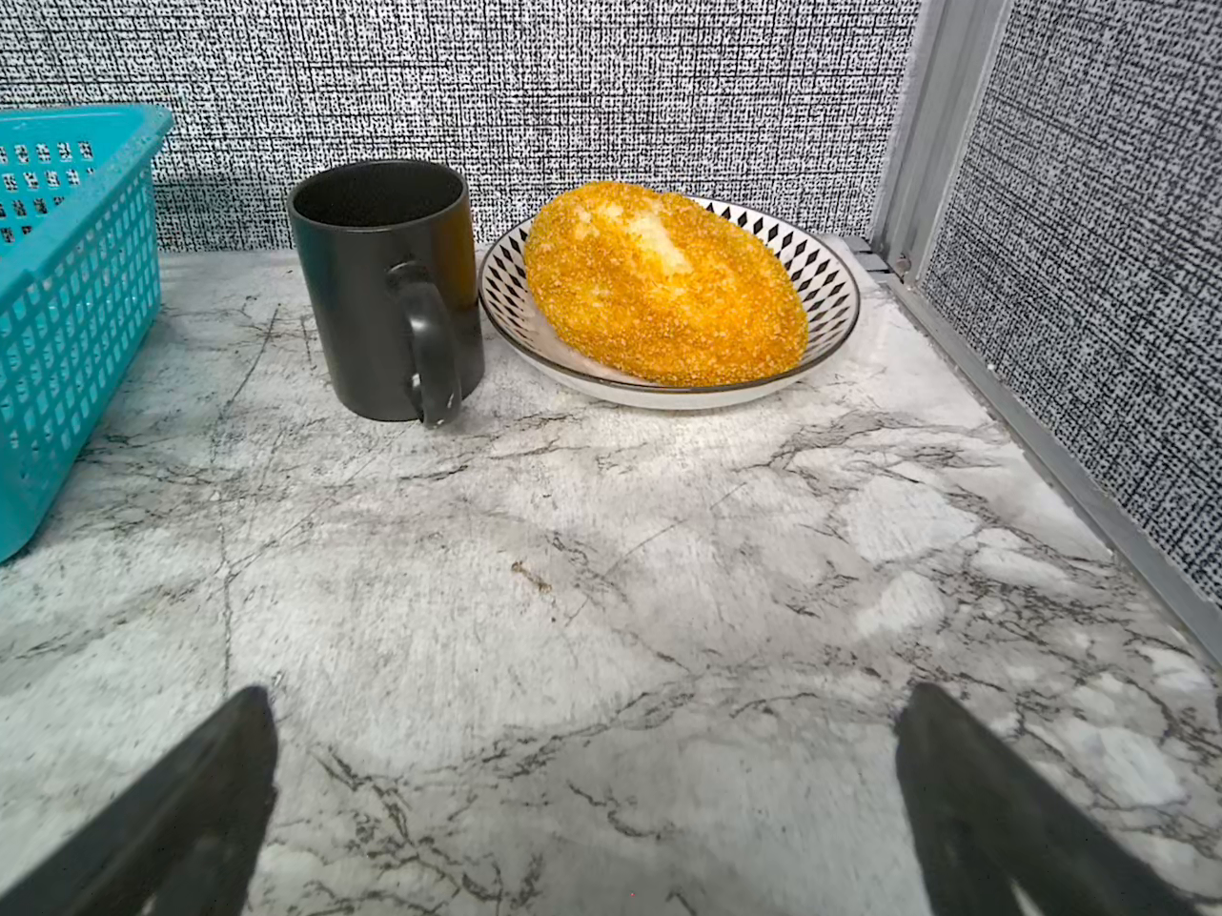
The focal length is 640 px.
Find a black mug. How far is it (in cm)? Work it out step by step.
Position in the image: (382, 284)
Opposite edges: (373, 161), (401, 422)
Size in pixels = √((401 − 373)² + (422 − 161)²) = 262 px
True size ≈ 12.5 cm
Depth = focal length × true size / size in pixels = 640 × 12.5 / 262 = 30.5 cm
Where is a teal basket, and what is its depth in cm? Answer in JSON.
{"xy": [24, 361], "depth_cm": 24.3}
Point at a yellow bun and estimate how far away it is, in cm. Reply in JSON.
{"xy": [663, 284], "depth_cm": 30.5}
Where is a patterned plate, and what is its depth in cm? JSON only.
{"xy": [827, 284], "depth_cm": 36.6}
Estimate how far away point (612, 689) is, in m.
0.215
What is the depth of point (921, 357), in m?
0.365
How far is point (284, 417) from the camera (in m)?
0.324
